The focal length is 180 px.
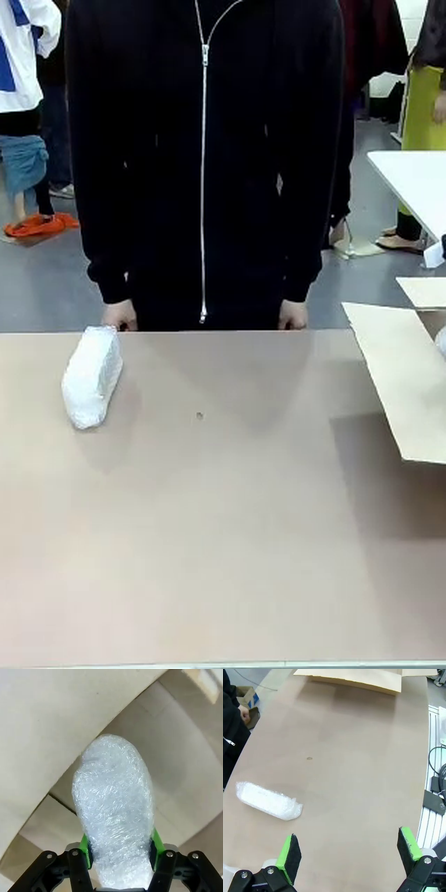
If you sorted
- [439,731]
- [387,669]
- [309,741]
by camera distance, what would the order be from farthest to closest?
[439,731] → [387,669] → [309,741]

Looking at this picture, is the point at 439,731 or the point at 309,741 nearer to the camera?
the point at 309,741

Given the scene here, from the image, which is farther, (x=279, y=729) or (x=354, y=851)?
(x=279, y=729)

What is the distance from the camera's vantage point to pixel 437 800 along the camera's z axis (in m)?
0.61

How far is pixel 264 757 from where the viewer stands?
549 mm

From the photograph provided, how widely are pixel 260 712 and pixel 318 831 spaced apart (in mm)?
1738

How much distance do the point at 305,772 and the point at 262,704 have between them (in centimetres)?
169.3

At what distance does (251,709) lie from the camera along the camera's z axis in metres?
1.70

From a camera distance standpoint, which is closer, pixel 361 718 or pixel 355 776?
pixel 355 776

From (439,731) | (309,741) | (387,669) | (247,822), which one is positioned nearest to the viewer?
(247,822)

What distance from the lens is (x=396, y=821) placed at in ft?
1.55

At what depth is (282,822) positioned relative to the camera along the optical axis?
480 mm

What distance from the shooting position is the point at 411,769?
0.52 m

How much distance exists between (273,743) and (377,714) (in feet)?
1.20

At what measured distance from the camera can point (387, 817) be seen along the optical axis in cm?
47.5

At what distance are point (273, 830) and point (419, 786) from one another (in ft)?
1.44

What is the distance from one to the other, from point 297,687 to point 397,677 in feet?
1.25

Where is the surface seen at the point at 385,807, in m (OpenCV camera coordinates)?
(0.142, 0.073, 0.485)

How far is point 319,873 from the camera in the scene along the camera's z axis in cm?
43.2

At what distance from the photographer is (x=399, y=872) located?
424 millimetres

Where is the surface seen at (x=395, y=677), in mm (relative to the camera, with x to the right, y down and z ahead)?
(197, -336, 505)

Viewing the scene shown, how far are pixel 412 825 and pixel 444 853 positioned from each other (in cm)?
24.6

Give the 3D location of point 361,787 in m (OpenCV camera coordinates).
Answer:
(0.077, 0.020, 0.506)
